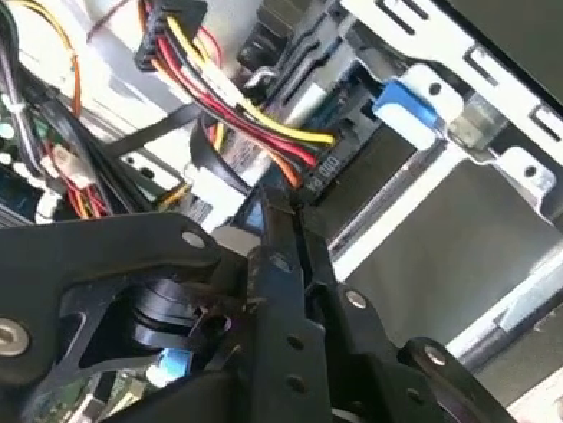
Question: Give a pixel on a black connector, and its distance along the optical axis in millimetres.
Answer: (323, 176), 157 mm

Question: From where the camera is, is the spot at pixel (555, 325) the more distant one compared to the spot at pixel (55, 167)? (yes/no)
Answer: no

